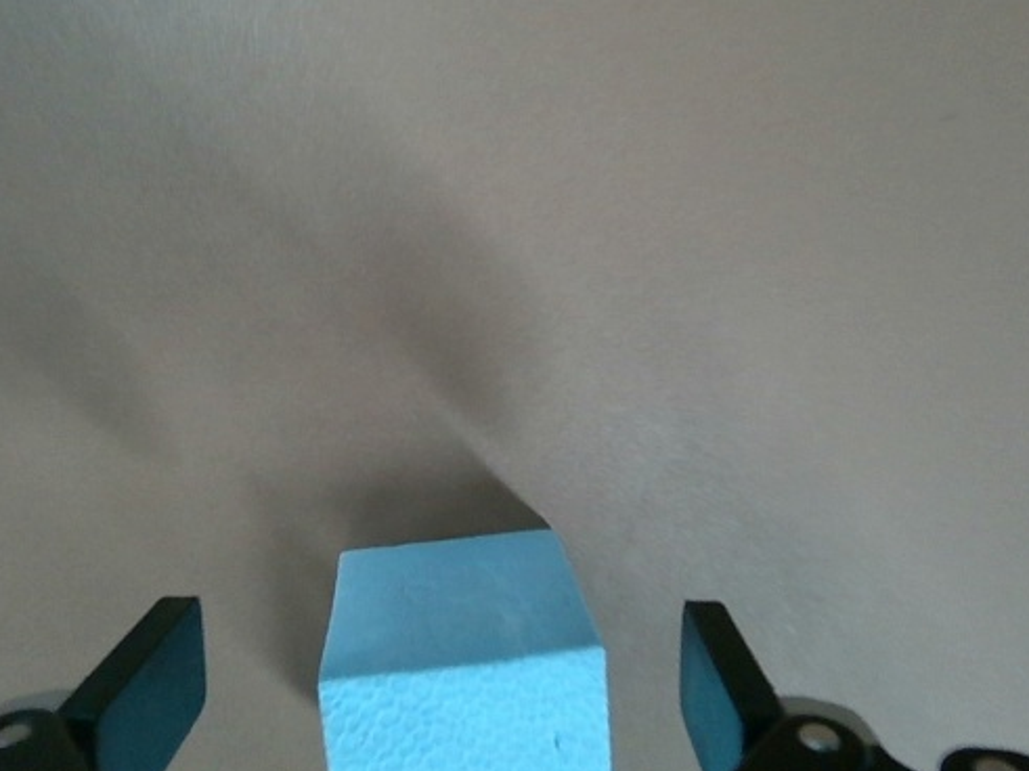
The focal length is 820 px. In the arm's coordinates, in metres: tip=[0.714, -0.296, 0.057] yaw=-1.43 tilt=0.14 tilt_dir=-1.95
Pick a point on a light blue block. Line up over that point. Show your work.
Light blue block: at (466, 665)
Where the gripper would land: (435, 592)
Gap right in the image ~ 0.005 m
Gap up in the image ~ -0.006 m
Image right, in the arm's axes = (cos(yaw), sin(yaw)) = (cos(-1.43), sin(-1.43)) = (0.140, -0.990)
Image up, in the arm's axes = (-sin(yaw), cos(yaw)) = (0.990, 0.140)
Move = gap right * image right + gap up * image up = 0.005 * (0.140, -0.990) + (-0.006) * (0.990, 0.140) = (-0.005, -0.006) m
New position = tip + move = (0.714, -0.296) + (-0.005, -0.006) = (0.709, -0.302) m
Length of the move = sqrt((-0.005)**2 + (-0.006)**2) = 0.008 m
Lined up before moving (within 0.02 m)? 0.008 < 0.02, so yes
